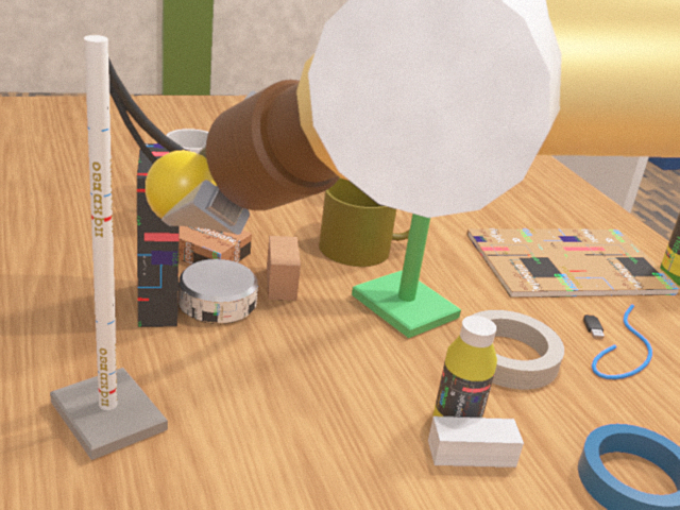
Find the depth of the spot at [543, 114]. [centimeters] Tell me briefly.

The camera is 30.1 cm from the spot at [543, 114].

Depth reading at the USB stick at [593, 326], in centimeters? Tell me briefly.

I'd say 92.9 cm.

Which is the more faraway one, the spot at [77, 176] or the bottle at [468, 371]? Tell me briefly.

Probably the spot at [77, 176].

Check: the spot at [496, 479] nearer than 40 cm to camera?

Nope.

